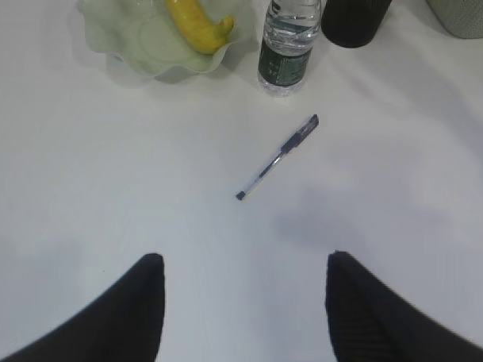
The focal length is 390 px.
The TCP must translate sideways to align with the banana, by 5 cm left.
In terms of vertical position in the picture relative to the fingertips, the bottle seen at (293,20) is further up.
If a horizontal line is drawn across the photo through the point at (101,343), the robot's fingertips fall above it.
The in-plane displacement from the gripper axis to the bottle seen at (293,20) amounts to 5 cm right and 8 cm up.
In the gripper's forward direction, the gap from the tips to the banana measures 42 cm.
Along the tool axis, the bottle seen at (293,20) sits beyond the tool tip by 33 cm.
